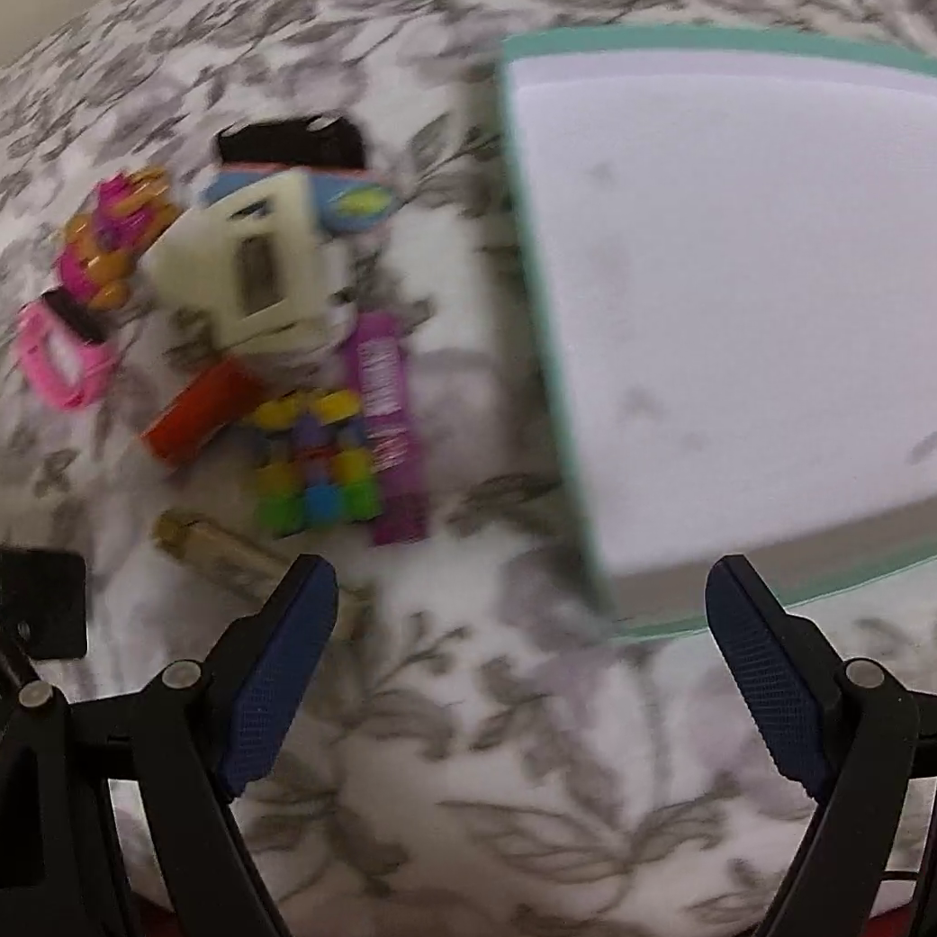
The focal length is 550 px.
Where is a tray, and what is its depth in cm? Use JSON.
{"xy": [833, 346], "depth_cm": 19.0}
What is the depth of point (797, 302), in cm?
19.6
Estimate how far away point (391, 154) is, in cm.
23.4
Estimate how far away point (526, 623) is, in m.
0.180
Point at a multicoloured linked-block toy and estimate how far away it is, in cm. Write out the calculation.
Position in the image: (318, 469)
Endpoints: (298, 390), (322, 526)
Size in the image = √((322 - 298)² + (526 - 390)²) = 138 px
True size ≈ 5.0 cm
Distance = focal length × true size / size in the image = 550 × 5.0 / 138 = 19.9 cm
